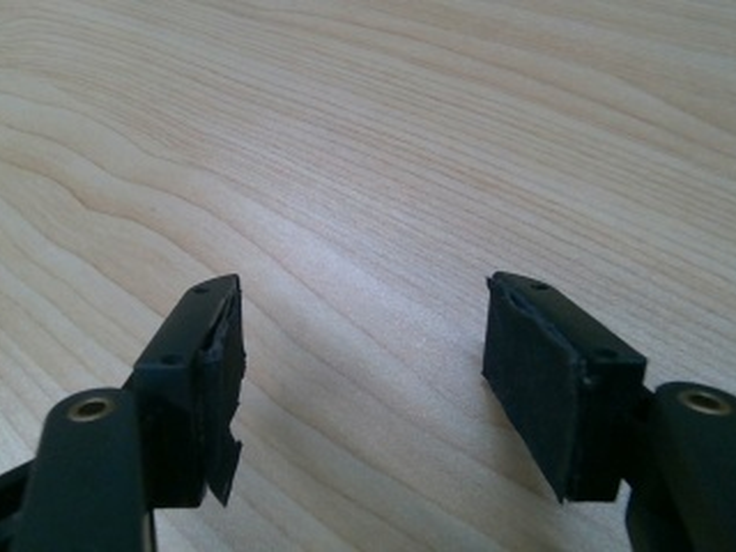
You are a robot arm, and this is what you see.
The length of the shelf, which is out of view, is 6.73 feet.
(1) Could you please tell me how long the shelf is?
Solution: The shelf is 6.73 feet long.
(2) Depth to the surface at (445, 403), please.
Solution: The camera sees the surface at (445, 403) at a depth of 11.1 cm.
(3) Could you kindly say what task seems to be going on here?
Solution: No clear task; gripper open and empty
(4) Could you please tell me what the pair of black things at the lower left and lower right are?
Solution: Robot gripper fingers
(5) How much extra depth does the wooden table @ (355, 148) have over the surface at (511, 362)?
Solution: Compared with the surface at (511, 362), the wooden table @ (355, 148) is farther from the lens by 7.0 cm.
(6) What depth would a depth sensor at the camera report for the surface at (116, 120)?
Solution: Seen from the camera, the surface at (116, 120) lies at a depth of 18.0 cm.
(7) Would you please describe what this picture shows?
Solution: Two black gripper fingers are held open above a bare, light-coloured surface with a wood grain pattern.
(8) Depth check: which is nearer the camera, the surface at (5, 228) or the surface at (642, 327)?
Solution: Of the surface at (5, 228) and the surface at (642, 327), the lower depth value goes to the surface at (642, 327).
